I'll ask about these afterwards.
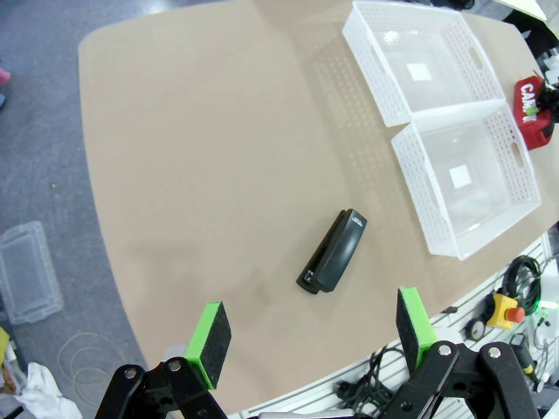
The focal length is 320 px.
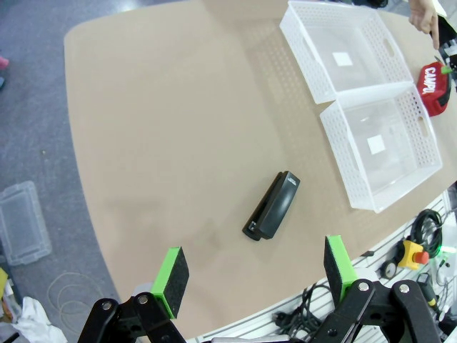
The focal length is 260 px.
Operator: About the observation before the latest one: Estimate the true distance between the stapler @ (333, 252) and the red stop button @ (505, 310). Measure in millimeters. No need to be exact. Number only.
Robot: 555
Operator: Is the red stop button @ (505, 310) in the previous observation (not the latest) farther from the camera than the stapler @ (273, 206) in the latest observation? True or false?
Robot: true
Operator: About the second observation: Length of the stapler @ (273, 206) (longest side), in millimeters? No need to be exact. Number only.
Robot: 120
